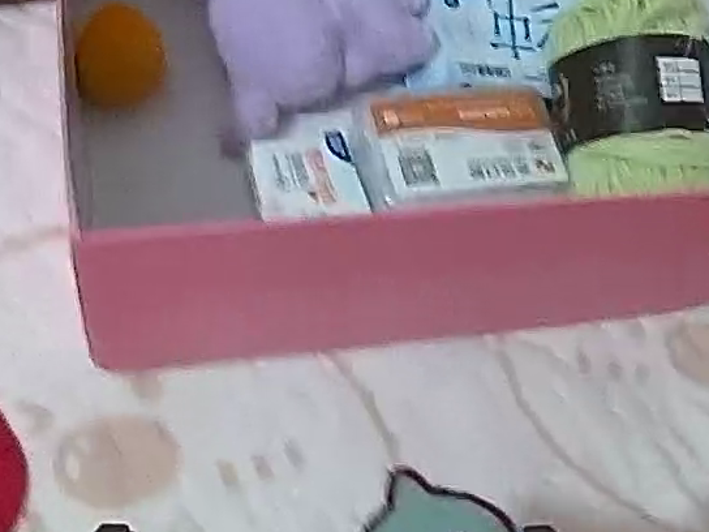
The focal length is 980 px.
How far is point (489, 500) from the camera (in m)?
0.378
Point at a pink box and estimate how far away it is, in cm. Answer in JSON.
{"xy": [180, 275], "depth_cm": 30.8}
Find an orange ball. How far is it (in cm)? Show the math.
Position in the image: (123, 58)
Edge pixels: (74, 54), (166, 54)
Span in pixels = 166 − 74 = 92 px
Real span ≈ 4.0 cm
Depth = focal length × real span / span in pixels = 980 × 4.0 / 92 = 42.6 cm
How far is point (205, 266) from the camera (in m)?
0.305
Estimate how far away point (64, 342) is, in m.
0.381
